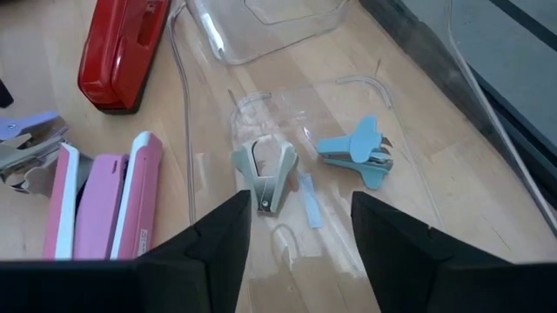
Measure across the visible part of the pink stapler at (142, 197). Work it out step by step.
Physical span ≈ 2.3 cm
Edges: (123, 194), (155, 200)
Span in the image = √((155 − 123)² + (200 − 194)²) = 33 px
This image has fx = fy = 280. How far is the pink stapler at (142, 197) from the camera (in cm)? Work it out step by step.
Distance = focal length × physical span ÷ span in the image = 280 × 2.3 ÷ 33 = 19.5 cm
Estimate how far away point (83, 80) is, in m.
0.24
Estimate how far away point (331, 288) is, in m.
0.20
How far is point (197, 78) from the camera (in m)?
0.28
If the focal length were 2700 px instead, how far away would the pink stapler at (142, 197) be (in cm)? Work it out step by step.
Distance = focal length × physical span ÷ span in the image = 2700 × 2.3 ÷ 33 = 188.2 cm
